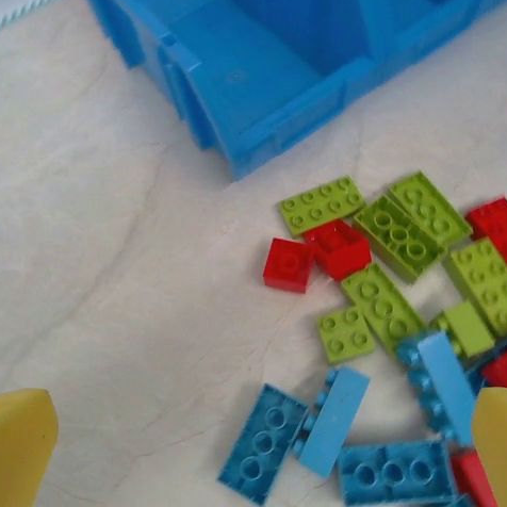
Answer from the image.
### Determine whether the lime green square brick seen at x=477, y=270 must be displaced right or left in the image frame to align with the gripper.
left

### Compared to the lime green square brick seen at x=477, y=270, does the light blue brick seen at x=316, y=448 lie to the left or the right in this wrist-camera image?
left

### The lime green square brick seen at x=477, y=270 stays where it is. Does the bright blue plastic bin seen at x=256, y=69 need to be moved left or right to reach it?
right

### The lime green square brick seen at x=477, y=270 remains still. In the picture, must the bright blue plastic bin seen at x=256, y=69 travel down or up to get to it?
down

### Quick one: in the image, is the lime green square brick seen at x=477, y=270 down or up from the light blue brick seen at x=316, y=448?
up

